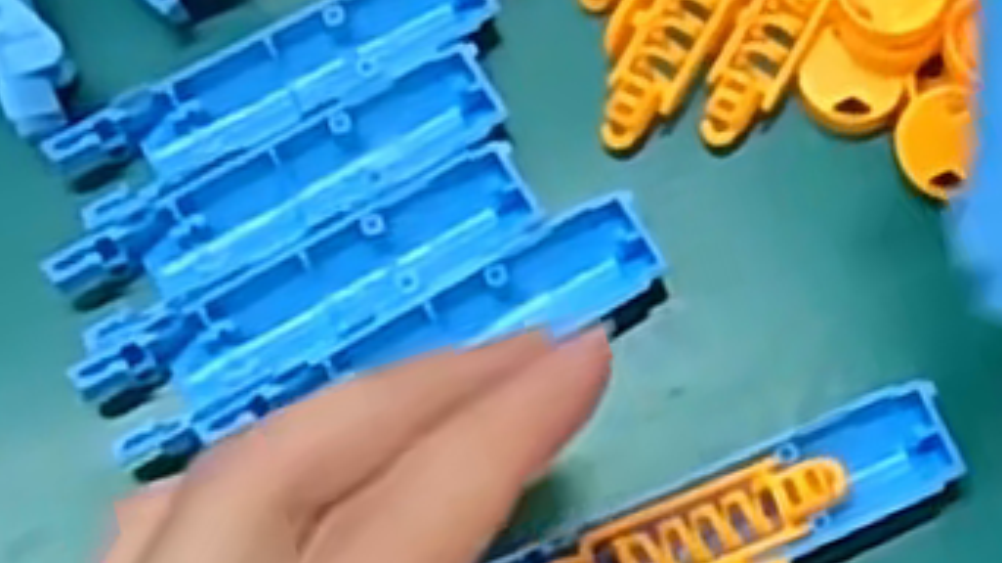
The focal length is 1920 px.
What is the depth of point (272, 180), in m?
0.321
